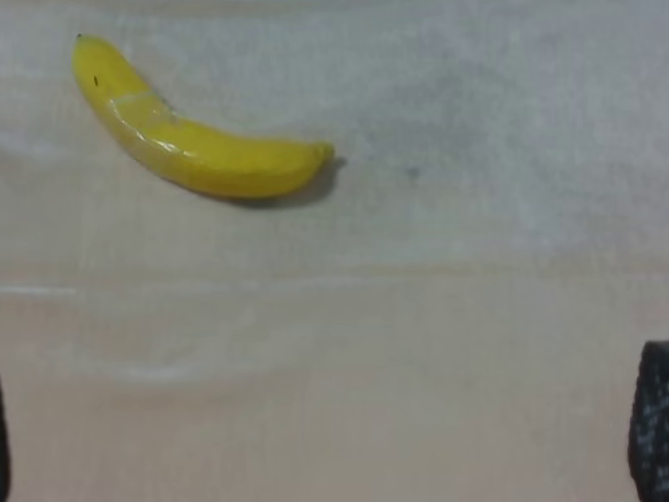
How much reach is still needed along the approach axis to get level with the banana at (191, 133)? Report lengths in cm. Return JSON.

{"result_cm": 32.6}

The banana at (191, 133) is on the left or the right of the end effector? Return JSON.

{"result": "left"}

